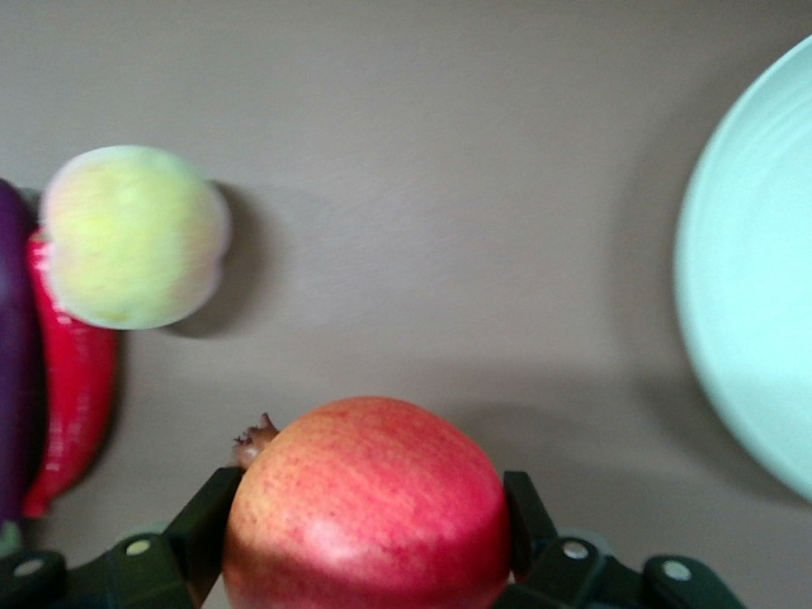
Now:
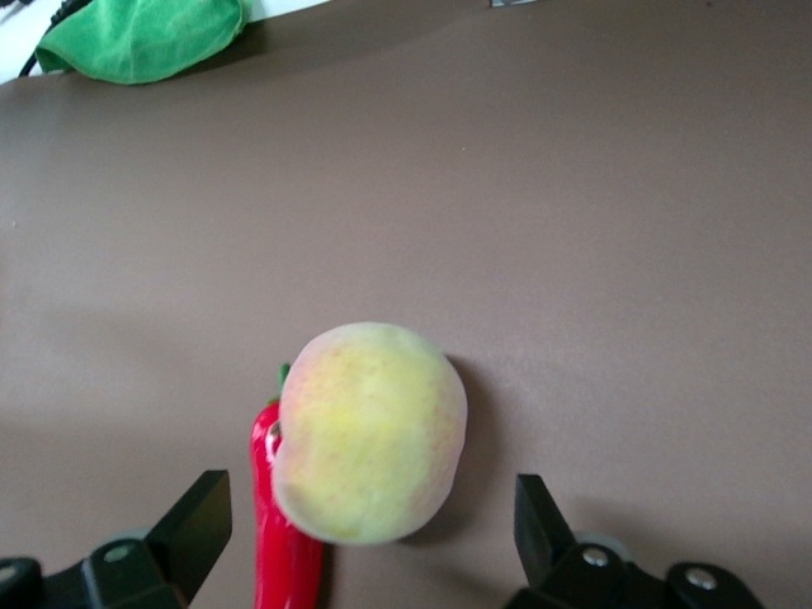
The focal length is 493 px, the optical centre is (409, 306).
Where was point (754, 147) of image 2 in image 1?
[471, 18]
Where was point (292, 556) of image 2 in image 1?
[83, 351]
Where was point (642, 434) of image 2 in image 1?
[366, 246]
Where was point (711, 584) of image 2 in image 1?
on the gripper
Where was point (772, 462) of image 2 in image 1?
[445, 263]
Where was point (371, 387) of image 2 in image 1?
[126, 198]
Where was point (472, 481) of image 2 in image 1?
[240, 285]
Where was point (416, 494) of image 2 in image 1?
[176, 285]
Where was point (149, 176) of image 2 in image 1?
out of view
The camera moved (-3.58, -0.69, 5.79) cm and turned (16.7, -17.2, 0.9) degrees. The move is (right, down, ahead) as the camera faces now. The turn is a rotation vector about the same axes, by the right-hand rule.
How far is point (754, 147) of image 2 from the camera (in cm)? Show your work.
Same point in image 1: (471, 18)
Lens distortion: small
With the camera's turn undone = (471, 18) rotated by (-16.7, 17.2, -0.9) degrees = (612, 171)
Parallax in x = 612 - 754 = -142 px
Pixels from centre = 612 - 409 = 203 px
Depth = (focal length × move right - pixels from centre × move ahead) / parallax = (493 × (-3.58) - 203 × 5.79) / (-142) = (-1764.94 - 1175.37) / (-142) = -2940.31 / (-142) = 20.7 cm
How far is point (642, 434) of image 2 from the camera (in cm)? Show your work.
Same point in image 1: (366, 246)
Lens distortion: small
With the camera's turn undone = (366, 246) rotated by (-16.7, 17.2, -0.9) degrees = (517, 392)
Parallax in x = 517 - 642 = -125 px
Pixels from centre = 517 - 409 = 108 px
Depth = (focal length × move right - pixels from centre × move ahead) / parallax = (493 × (-3.58) - 108 × 5.79) / (-125) = (-1764.94 - 625.32) / (-125) = -2390.26 / (-125) = 19.1 cm
